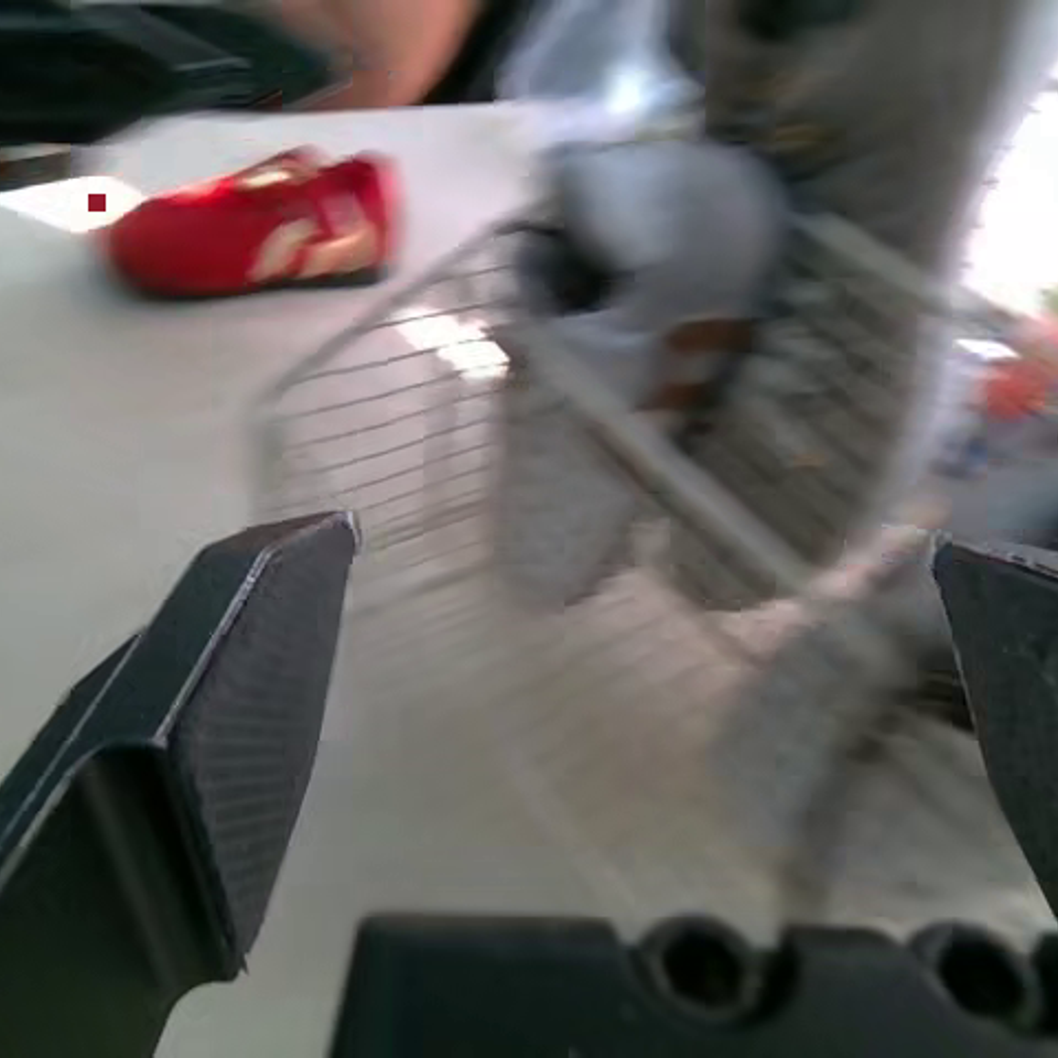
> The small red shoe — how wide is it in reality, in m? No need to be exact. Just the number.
0.06
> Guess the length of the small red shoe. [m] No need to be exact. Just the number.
0.15
